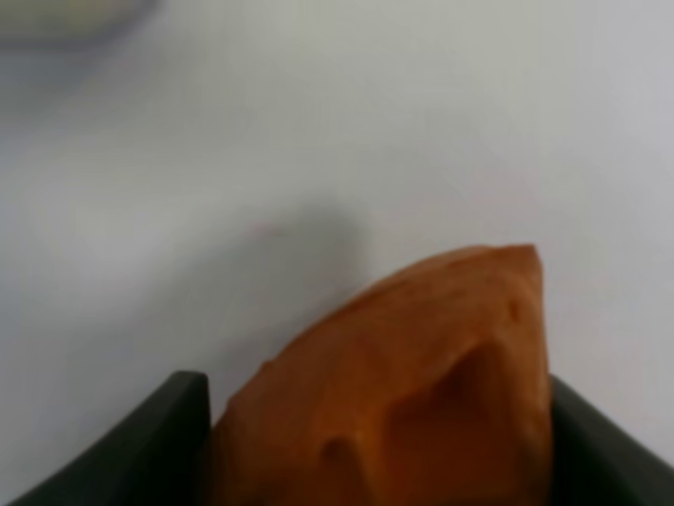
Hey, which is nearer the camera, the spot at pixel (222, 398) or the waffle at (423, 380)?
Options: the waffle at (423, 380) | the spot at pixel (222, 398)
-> the waffle at (423, 380)
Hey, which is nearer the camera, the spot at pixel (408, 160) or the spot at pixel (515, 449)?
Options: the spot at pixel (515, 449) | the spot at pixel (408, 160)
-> the spot at pixel (515, 449)
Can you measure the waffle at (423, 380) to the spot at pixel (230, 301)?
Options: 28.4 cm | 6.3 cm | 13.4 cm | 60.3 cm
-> 6.3 cm
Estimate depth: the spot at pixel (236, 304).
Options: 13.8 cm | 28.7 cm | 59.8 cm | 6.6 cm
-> 13.8 cm
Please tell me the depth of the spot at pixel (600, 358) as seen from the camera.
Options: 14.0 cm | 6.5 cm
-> 14.0 cm
